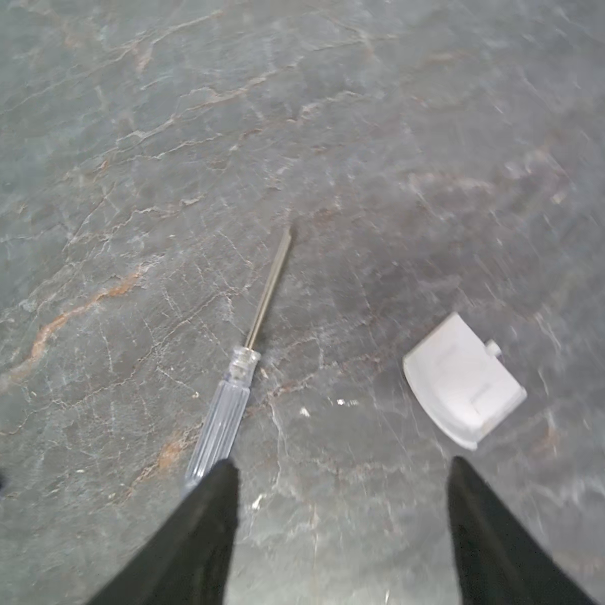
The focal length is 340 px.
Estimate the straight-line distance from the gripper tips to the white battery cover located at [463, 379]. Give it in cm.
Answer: 9.8cm
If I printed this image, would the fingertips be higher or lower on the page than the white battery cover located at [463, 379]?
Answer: lower
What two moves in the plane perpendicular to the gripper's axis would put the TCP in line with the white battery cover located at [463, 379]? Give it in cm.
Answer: 6.2cm to the right, 2.7cm down
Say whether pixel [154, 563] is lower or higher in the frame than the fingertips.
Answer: lower
